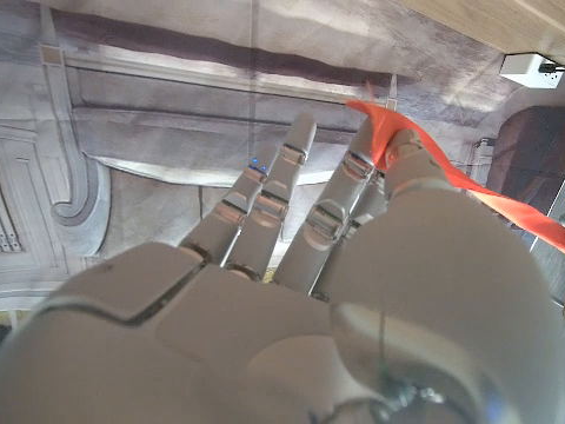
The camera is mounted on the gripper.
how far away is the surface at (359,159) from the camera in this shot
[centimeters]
About 11.9 centimeters from the camera.
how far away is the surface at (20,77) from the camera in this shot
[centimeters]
About 42.3 centimeters from the camera.
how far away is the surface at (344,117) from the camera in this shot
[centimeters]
About 55.3 centimeters from the camera.
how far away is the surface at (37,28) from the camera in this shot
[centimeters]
About 41.1 centimeters from the camera.
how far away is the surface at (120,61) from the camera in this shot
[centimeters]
About 44.2 centimeters from the camera.
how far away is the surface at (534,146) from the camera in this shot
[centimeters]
About 80.1 centimeters from the camera.
